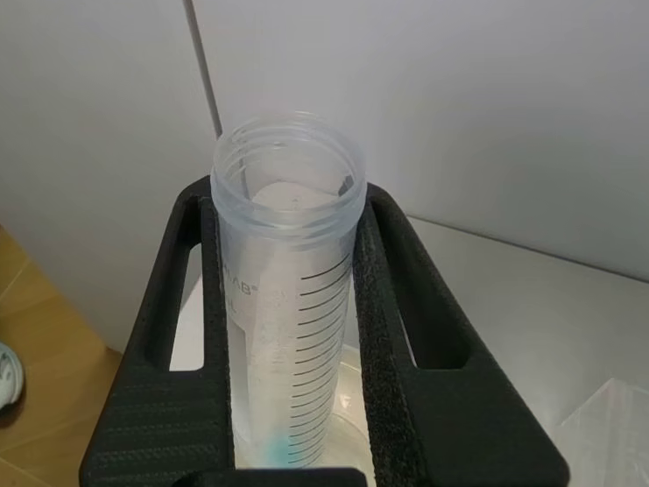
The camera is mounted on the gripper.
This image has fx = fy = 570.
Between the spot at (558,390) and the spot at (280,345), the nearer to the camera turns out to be the spot at (280,345).
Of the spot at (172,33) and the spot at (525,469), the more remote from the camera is the spot at (172,33).
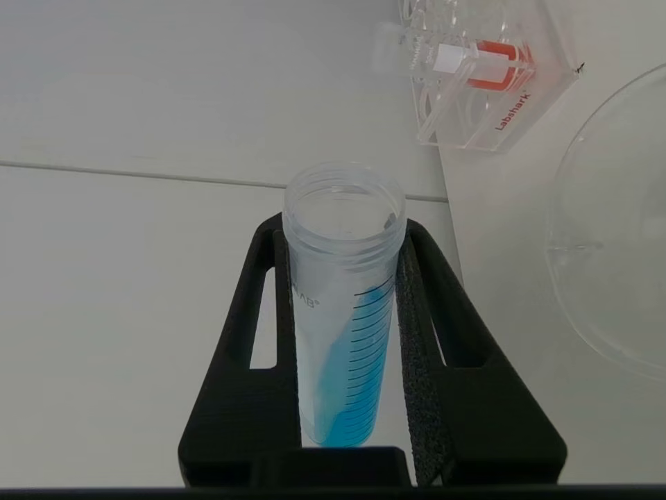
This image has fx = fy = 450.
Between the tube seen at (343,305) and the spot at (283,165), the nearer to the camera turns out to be the tube seen at (343,305).
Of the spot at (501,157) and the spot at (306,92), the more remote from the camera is the spot at (306,92).
